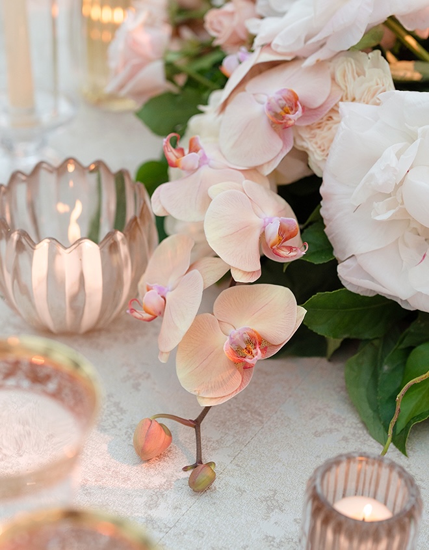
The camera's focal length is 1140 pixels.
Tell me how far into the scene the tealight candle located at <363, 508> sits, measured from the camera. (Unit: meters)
about 0.559 m
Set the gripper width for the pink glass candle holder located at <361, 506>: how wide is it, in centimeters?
about 5.6 cm
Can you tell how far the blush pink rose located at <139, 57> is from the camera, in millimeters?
about 888 mm
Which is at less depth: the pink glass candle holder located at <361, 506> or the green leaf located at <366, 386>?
the pink glass candle holder
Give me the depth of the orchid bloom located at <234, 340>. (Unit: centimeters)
about 61.9 cm
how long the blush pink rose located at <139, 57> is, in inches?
about 2.8 in
